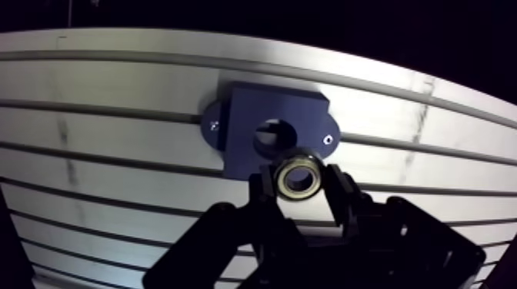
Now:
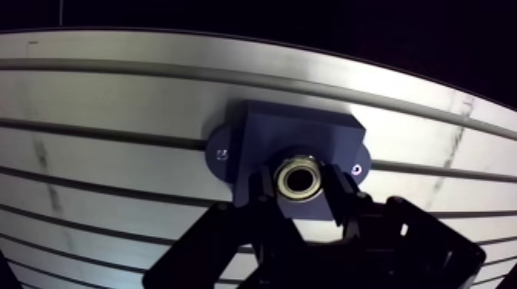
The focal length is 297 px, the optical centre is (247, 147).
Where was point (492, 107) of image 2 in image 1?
[455, 87]
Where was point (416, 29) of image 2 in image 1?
[374, 21]
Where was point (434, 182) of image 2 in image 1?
[405, 156]
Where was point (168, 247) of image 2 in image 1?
[169, 215]
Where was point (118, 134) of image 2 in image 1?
[130, 112]
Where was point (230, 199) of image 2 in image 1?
[222, 167]
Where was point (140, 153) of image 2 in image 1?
[148, 127]
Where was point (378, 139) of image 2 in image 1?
[347, 115]
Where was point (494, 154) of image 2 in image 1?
[463, 132]
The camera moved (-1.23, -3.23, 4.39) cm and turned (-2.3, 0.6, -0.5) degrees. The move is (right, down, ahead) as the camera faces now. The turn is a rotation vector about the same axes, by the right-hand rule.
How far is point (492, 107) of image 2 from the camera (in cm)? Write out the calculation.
In image 1: (455, 87)
Lens distortion: too large to triangulate
Estimated depth ≈ 19.4 cm
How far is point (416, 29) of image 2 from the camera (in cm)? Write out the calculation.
In image 1: (374, 21)
Lens distortion: too large to triangulate
Estimated depth ≈ 17.2 cm
